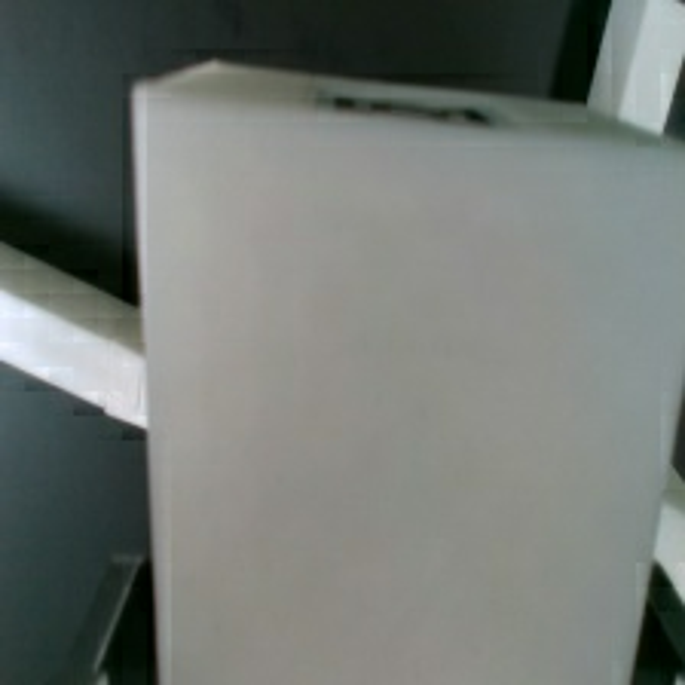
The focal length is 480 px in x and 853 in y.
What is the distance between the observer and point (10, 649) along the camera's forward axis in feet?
0.964

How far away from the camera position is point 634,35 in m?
0.202

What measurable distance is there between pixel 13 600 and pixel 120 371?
0.441 ft

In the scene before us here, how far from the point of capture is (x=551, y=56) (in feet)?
0.752

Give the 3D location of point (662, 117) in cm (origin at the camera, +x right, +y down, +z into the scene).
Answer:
(13.3, -5.2, 20.5)

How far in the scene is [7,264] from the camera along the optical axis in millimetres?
235

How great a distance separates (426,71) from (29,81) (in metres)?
0.189

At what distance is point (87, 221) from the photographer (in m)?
0.244

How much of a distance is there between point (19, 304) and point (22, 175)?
41 millimetres

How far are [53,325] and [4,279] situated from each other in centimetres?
2.8

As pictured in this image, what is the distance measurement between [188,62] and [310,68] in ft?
0.191

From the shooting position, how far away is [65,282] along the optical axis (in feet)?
0.792

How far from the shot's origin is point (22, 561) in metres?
0.281

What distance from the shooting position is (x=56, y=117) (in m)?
0.234

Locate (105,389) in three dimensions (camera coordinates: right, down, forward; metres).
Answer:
(-0.115, 0.014, 0.230)

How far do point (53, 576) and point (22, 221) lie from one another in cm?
11.9

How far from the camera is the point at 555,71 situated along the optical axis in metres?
0.231

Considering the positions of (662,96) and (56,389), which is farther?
(56,389)

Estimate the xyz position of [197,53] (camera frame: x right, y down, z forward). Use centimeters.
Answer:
(-7.1, -7.6, 23.0)

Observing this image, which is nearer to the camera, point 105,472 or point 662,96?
point 662,96
